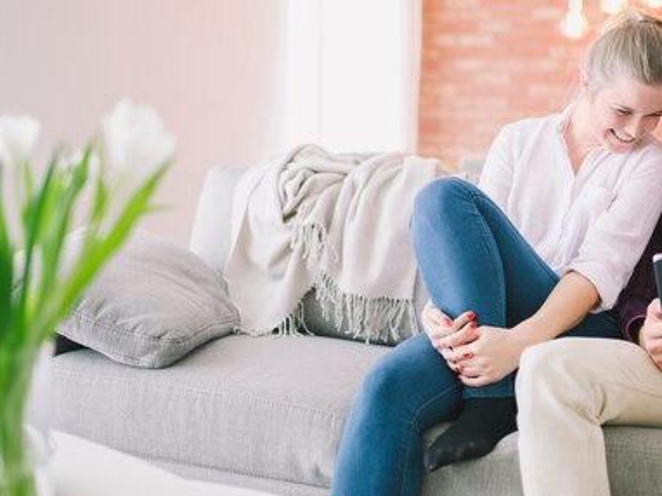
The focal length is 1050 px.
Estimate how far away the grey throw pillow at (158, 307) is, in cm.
211.3
